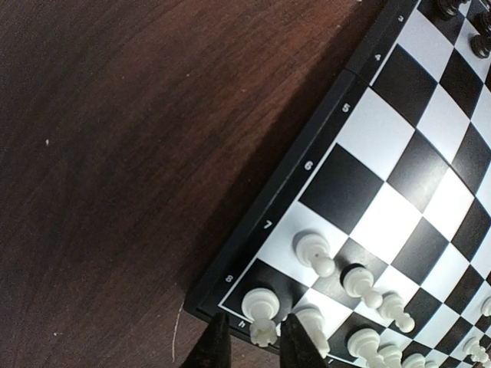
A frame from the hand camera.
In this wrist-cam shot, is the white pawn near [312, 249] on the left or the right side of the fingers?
right
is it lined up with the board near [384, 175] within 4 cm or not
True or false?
false
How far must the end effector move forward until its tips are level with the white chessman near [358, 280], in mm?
22
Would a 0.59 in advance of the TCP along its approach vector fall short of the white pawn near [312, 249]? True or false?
true
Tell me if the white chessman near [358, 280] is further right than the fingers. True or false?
true
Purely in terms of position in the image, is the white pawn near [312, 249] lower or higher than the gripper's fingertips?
higher
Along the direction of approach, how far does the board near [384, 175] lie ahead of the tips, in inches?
1.7
